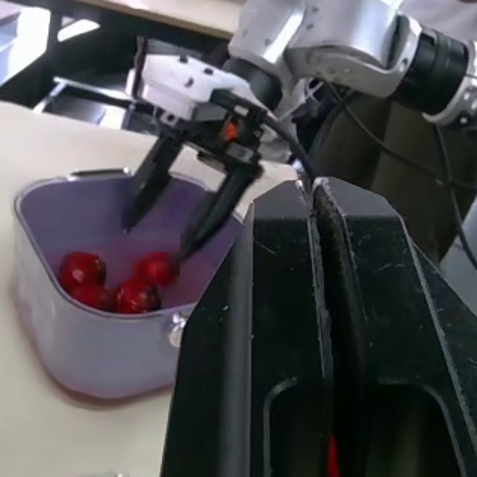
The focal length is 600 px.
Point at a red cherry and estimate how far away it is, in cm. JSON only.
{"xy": [137, 294], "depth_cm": 36.3}
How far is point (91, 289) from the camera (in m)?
0.367
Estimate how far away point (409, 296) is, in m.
0.064
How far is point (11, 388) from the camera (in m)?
0.333
